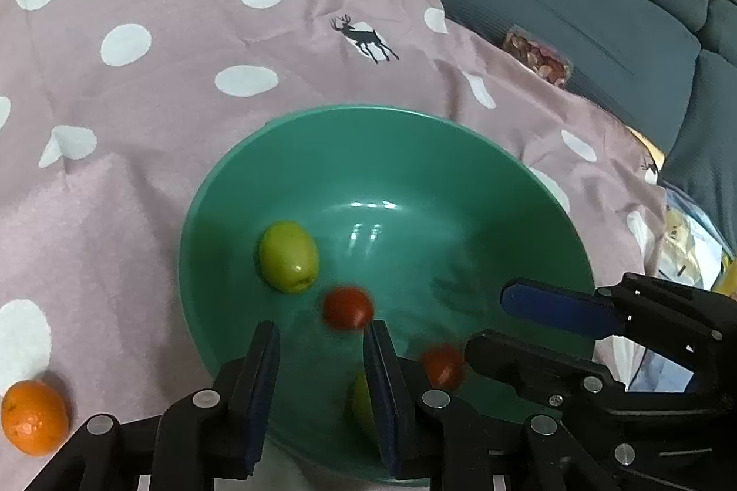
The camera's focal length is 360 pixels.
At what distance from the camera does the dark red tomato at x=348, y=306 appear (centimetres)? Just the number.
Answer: 19.5
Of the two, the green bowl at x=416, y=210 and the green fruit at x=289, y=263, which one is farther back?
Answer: green bowl
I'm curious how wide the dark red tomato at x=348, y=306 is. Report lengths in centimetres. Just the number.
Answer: 2.8
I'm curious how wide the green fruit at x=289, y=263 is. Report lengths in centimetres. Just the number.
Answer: 3.5
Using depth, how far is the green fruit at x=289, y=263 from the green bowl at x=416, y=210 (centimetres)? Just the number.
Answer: 10.5
